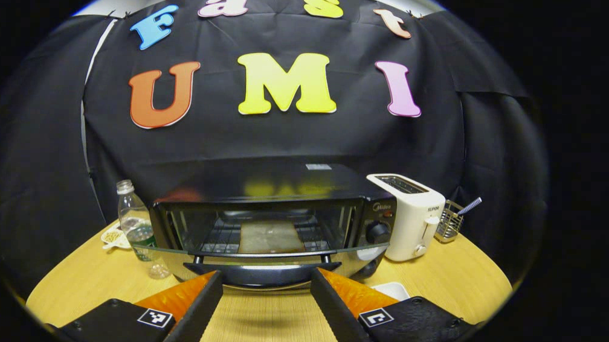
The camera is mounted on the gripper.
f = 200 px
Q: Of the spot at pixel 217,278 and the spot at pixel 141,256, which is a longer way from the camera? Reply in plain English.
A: Given the spot at pixel 217,278 and the spot at pixel 141,256, the farther one from the lens is the spot at pixel 141,256.
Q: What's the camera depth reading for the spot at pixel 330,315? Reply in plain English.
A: The estimated depth of the spot at pixel 330,315 from the camera is 3.3 in.
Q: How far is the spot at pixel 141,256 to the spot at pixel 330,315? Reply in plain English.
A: The distance separating the spot at pixel 141,256 and the spot at pixel 330,315 is roughly 12.3 in.
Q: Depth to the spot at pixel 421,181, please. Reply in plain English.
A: The estimated depth of the spot at pixel 421,181 from the camera is 27.1 in.
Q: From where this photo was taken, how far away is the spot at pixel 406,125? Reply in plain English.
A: From where the picture was taken, the spot at pixel 406,125 is about 26.0 in away.
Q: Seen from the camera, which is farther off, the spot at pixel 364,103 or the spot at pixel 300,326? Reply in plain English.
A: Checking the spot at pixel 364,103 against the spot at pixel 300,326, the farther from the camera turns out to be the spot at pixel 364,103.
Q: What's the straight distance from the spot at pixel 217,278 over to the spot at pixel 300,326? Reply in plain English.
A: The Euclidean distance from the spot at pixel 217,278 to the spot at pixel 300,326 measures 6.7 in.
